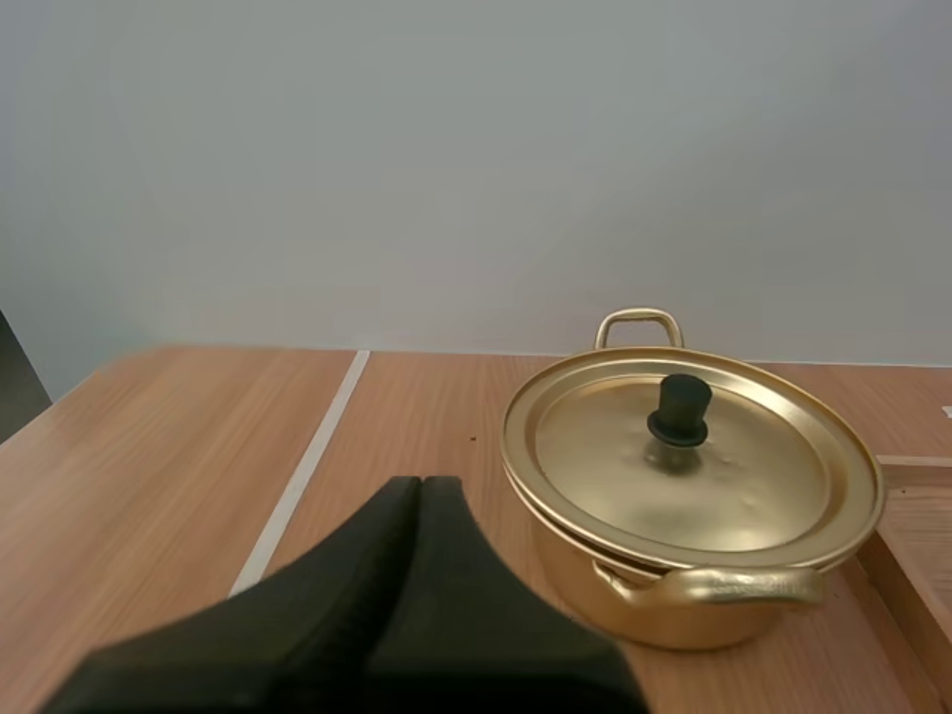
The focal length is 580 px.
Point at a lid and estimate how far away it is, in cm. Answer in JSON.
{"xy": [719, 467], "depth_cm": 25.3}
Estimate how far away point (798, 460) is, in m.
0.261
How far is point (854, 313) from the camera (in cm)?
45.2
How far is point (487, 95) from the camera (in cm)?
38.8
